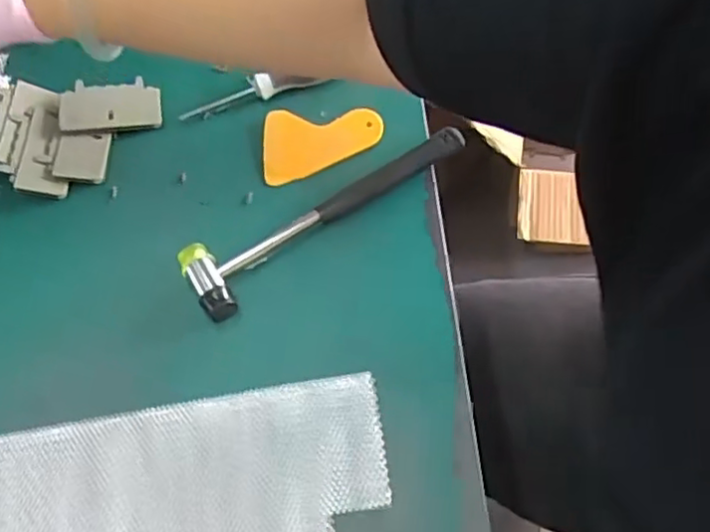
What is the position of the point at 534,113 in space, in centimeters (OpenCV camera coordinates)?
(9.2, -7.9, 34.0)

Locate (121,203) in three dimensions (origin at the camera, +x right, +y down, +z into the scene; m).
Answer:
(-0.197, -0.054, 0.564)

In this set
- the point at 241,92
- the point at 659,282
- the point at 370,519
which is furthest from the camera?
the point at 241,92

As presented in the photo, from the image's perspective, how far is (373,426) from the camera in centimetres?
46.1

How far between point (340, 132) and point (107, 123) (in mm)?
205

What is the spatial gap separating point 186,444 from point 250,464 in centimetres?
4.7

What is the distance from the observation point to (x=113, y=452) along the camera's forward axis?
0.467 m

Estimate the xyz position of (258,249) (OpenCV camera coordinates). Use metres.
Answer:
(-0.075, -0.014, 0.518)

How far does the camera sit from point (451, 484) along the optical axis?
1.433 feet

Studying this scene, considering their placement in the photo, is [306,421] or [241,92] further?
[241,92]

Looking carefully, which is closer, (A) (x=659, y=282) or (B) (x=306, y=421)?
(A) (x=659, y=282)

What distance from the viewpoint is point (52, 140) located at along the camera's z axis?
1.884ft

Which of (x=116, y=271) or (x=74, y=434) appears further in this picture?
(x=116, y=271)

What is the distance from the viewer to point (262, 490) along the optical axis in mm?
454

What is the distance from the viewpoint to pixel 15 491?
46.4 cm

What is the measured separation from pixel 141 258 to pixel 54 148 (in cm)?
12.9

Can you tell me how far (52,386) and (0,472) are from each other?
2.81 inches

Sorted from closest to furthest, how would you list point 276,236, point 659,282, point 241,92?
point 659,282 < point 276,236 < point 241,92

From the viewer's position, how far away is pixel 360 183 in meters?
0.537

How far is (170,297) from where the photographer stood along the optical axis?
53.3 centimetres

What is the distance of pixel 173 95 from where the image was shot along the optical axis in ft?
1.974

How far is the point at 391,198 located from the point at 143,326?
0.220 m

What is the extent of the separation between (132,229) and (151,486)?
0.690 feet
